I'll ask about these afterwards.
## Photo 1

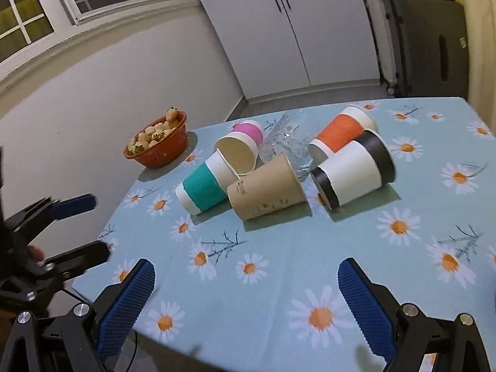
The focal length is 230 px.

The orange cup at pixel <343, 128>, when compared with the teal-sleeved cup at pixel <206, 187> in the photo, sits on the right.
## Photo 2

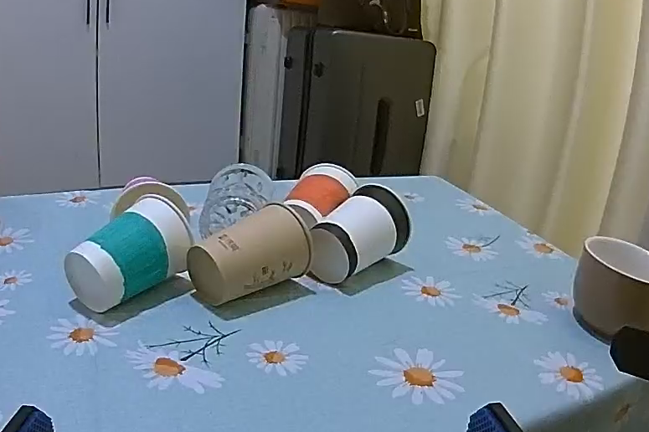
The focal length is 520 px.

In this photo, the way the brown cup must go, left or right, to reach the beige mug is right.
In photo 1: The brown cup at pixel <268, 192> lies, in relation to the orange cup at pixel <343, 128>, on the left side of it in the image.
